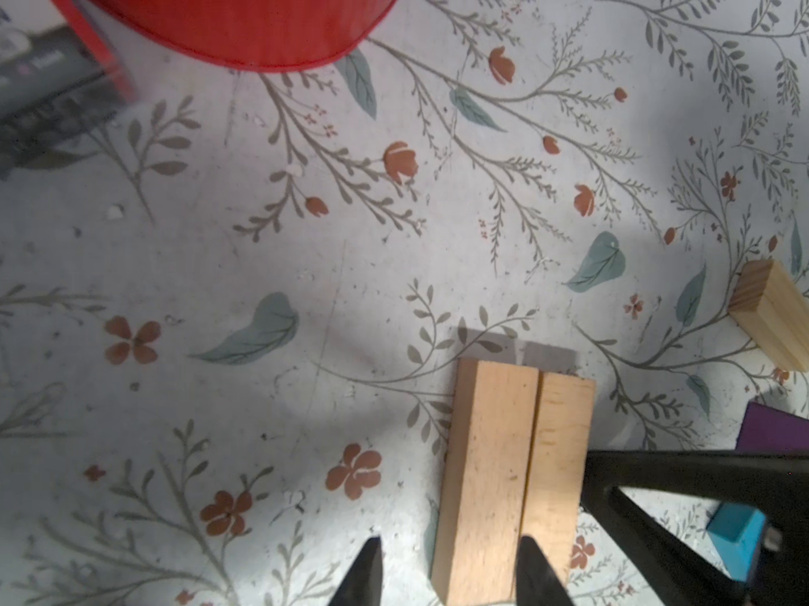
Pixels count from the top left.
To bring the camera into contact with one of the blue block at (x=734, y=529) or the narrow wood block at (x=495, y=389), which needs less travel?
The narrow wood block.
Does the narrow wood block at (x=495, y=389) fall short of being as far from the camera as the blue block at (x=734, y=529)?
Yes.
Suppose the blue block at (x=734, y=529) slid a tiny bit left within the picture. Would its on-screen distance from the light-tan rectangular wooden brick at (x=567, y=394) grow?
No.
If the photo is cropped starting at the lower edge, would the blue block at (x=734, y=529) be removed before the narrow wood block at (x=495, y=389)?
Yes.
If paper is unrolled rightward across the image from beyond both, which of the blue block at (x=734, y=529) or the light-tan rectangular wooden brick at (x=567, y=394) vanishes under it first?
The light-tan rectangular wooden brick.
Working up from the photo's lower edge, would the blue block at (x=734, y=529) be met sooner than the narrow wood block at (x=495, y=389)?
Yes.
